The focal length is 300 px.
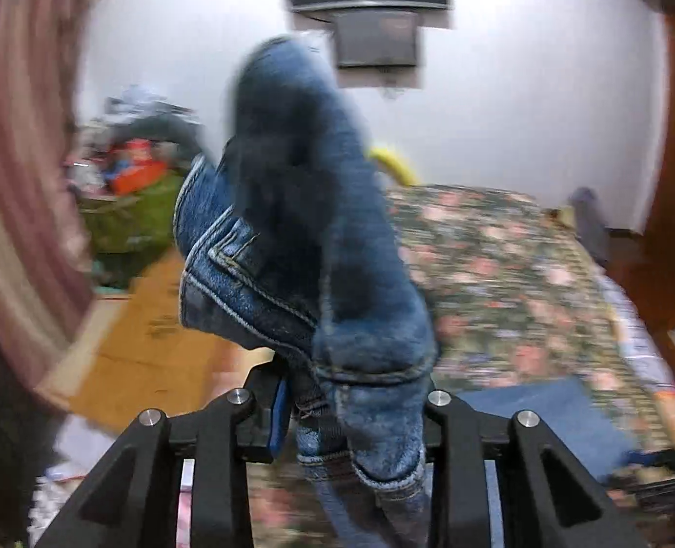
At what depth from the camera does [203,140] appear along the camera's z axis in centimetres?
137.9

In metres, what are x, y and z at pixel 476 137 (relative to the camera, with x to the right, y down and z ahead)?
(0.714, -0.700, 1.314)

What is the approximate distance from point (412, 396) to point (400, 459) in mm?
18

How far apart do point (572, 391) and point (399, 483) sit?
39.5 cm

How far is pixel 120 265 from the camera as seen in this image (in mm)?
1436

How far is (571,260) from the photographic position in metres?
0.546

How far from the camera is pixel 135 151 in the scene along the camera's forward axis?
1082mm

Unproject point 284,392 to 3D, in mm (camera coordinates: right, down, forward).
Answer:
(-16, 36, 85)

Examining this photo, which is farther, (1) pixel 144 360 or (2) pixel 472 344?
(1) pixel 144 360

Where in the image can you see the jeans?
(309, 243)

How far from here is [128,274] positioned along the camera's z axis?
4.825 feet

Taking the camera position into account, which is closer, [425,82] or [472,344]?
[472,344]

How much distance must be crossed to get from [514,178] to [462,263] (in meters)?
1.189

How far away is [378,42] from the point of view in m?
1.024

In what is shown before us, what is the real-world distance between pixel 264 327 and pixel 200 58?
5.450 ft

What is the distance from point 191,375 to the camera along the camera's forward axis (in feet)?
1.623

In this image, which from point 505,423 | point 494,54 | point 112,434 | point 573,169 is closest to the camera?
point 505,423

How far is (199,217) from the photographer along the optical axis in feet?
0.306
